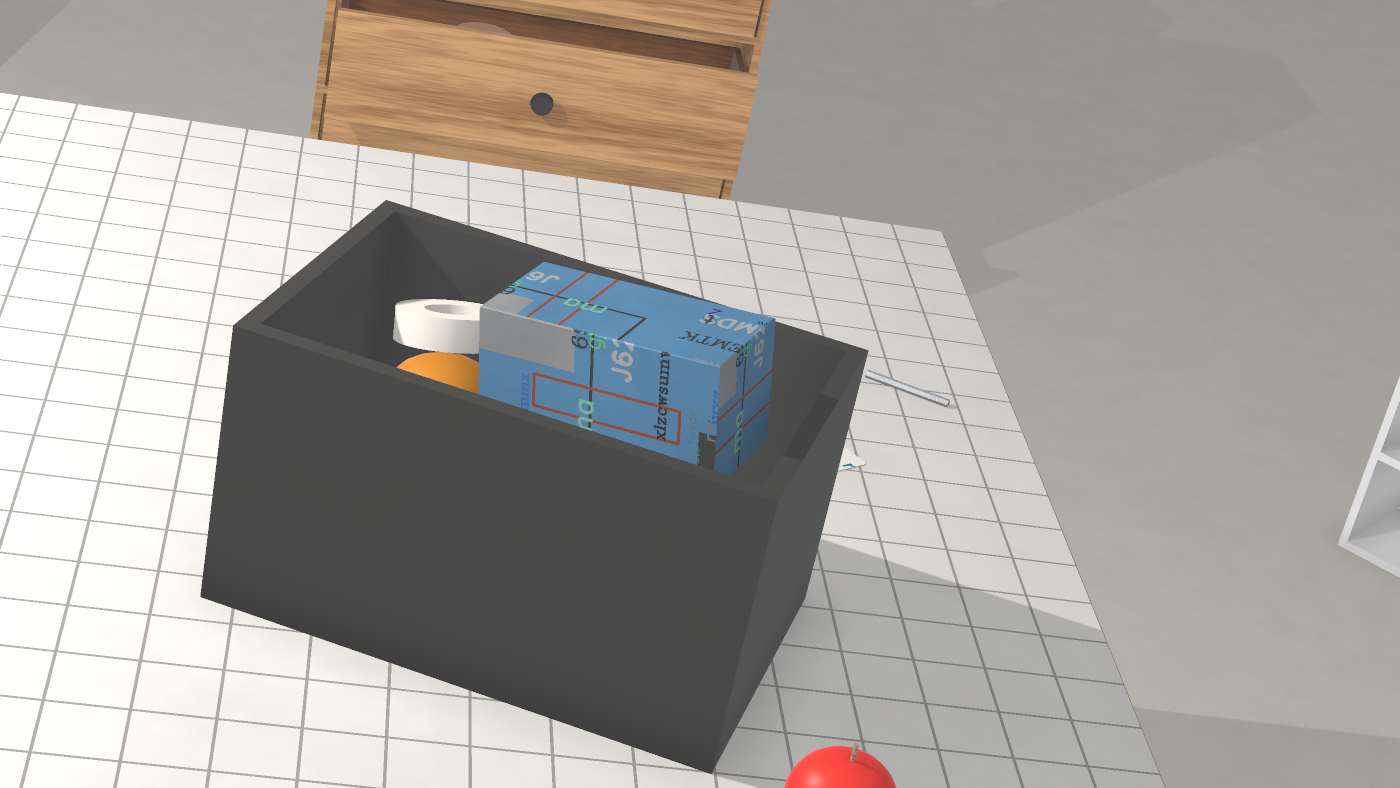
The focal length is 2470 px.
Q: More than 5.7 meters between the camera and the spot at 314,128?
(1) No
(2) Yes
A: 1
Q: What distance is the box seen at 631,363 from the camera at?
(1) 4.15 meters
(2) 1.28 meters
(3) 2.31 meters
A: 2
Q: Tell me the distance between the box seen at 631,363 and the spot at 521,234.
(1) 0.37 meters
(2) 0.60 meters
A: 2
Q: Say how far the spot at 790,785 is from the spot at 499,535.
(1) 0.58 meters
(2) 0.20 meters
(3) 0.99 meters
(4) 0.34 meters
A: 2
